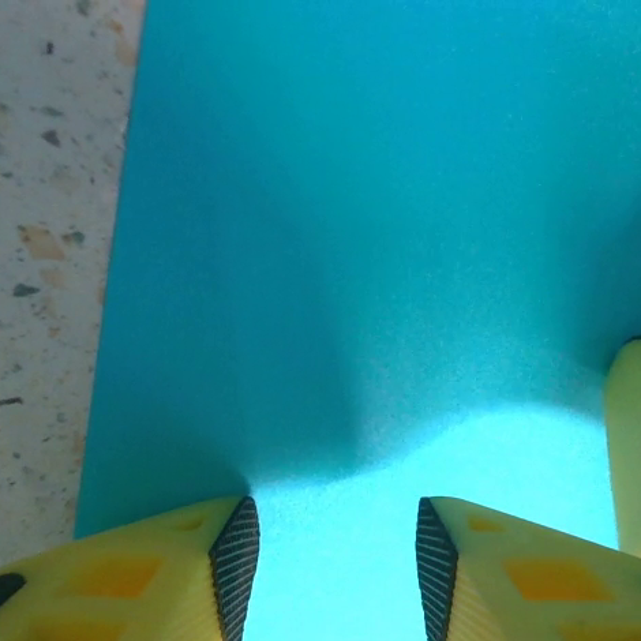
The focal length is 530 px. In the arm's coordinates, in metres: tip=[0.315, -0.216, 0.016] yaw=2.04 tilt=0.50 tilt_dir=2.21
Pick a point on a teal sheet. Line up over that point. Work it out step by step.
Teal sheet: at (403, 221)
Spot straight below the gripper: (317, 500)
Gap right in the picture ≈ 0.015 m
Gap up in the picture ≈ 0.050 m
Picture right, in the arm's axes = (cos(yaw), sin(yaw)) = (cos(2.04), sin(2.04)) = (-0.452, 0.892)
Picture up, in the arm's axes = (-sin(yaw), cos(yaw)) = (-0.892, -0.452)
Move = gap right × picture right + gap up × picture up = 0.015 × (-0.452, 0.892) + 0.050 × (-0.892, -0.452) = (-0.051, -0.009) m
Target = tip + move = (0.315, -0.216) + (-0.051, -0.009) = (0.264, -0.225) m
Length of the move = √((-0.051)² + (-0.009)²) = 0.052 m
Lined up before the move (within 0.02 m)? 0.052 ≥ 0.02, so no
